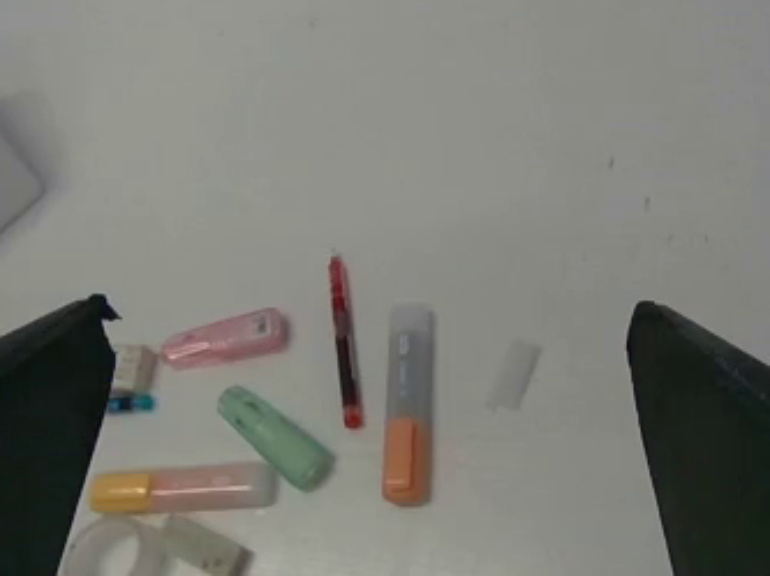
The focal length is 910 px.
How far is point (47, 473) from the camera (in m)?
0.124
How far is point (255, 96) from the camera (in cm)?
69.6
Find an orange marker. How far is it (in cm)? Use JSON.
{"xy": [410, 348], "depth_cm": 53.7}
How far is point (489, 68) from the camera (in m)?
0.643
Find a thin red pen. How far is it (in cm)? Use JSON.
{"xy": [338, 267], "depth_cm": 59.1}
